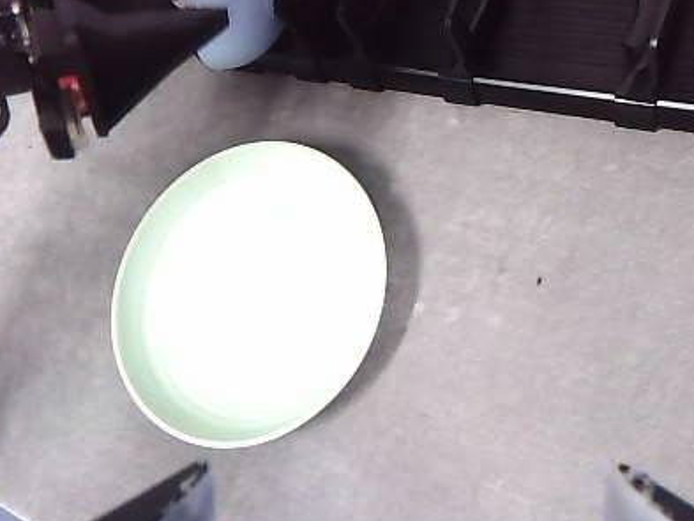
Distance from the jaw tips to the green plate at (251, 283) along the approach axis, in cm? Close to 39.1 centimetres.
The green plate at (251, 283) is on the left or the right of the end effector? Hmm, left.
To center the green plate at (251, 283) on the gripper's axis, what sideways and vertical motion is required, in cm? It's 11.4 centimetres left and 9.1 centimetres down in the gripper's frame.
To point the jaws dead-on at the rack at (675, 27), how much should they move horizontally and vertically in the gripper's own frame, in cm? To line the gripper up with the rack at (675, 27) in its own frame, it should move 14.2 centimetres right and 6.8 centimetres up.
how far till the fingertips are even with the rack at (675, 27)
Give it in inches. Something like 14.3 inches.
